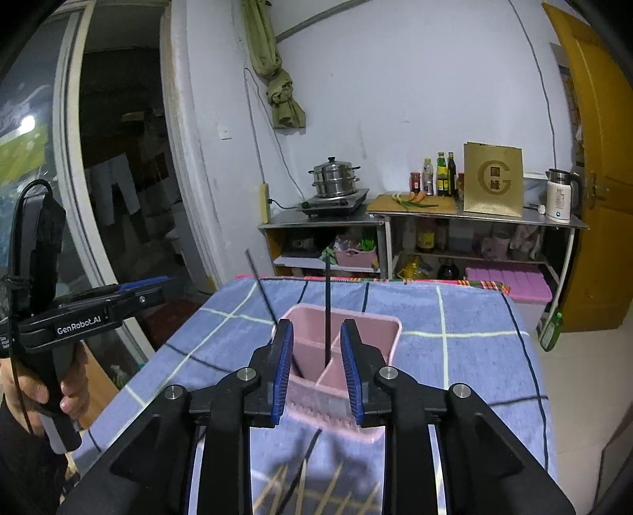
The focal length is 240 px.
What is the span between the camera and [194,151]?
1.025 metres

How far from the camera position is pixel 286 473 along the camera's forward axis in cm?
22.2

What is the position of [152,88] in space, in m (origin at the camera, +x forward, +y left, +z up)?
(1.607, 1.718, 1.866)

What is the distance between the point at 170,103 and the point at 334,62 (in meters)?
1.053

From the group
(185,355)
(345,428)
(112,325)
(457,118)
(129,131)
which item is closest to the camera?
(112,325)

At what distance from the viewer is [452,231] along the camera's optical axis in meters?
1.255

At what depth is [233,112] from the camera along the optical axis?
1122mm

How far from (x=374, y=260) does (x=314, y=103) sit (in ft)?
3.712

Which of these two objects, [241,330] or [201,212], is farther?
[201,212]

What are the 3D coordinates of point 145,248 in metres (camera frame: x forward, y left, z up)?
(2.848, 2.398, 0.240)

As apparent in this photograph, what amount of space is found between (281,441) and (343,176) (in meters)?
1.251

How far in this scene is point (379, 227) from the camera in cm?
112.9

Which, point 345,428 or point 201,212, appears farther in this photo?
point 201,212

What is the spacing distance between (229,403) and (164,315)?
235.3 cm

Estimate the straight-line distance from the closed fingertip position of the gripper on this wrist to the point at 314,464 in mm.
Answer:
235

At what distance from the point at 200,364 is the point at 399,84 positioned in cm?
164.7

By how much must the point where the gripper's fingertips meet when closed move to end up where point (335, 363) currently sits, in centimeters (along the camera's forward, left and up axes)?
(14.2, -2.3, -7.8)

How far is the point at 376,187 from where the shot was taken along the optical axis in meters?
1.493

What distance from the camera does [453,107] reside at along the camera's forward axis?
3.391 feet

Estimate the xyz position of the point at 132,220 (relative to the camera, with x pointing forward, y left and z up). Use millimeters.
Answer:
(2593, 2479, 624)

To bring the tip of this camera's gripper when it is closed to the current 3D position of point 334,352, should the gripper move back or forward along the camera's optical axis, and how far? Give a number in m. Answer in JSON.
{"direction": "forward", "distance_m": 0.138}

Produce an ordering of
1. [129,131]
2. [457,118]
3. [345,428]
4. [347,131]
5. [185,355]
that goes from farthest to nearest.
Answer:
[129,131], [347,131], [457,118], [185,355], [345,428]

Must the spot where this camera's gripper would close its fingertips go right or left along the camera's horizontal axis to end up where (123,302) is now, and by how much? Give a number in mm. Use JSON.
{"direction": "left", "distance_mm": 130}

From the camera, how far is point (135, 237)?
267.5 centimetres

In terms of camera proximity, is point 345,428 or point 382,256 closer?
point 345,428

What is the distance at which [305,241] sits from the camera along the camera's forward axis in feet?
4.867

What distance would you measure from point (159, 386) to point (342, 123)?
1.630 meters
